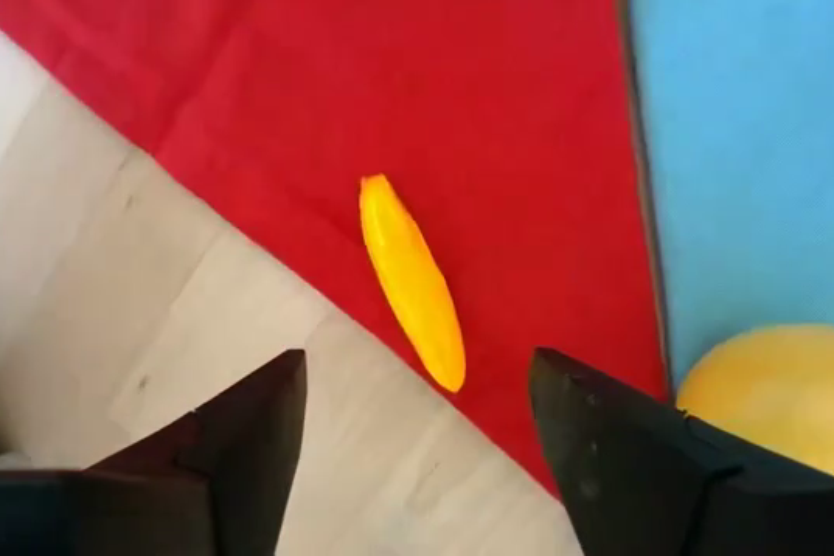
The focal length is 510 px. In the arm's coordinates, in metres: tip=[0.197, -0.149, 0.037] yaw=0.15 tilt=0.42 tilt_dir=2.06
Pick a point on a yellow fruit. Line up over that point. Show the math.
Yellow fruit: at (774, 415)
Where the gripper would land: (413, 354)
Gap right in the picture ≈ 0.079 m
Gap up in the picture ≈ -0.011 m
Picture right, in the arm's axes = (cos(yaw), sin(yaw)) = (cos(0.15), sin(0.15)) = (0.989, 0.149)
Picture up, in the arm's axes = (-sin(yaw), cos(yaw)) = (-0.149, 0.989)
Move = gap right × picture right + gap up × picture up = 0.079 × (0.989, 0.149) + (-0.011) × (-0.149, 0.989) = (0.080, 0.001) m
Target = tip + move = (0.197, -0.149) + (0.080, 0.001) = (0.277, -0.148) m
Length of the move = √(0.080² + 0.001²) = 0.080 m
Lined up before the move (within 0.02 m)? 0.080 ≥ 0.02, so no
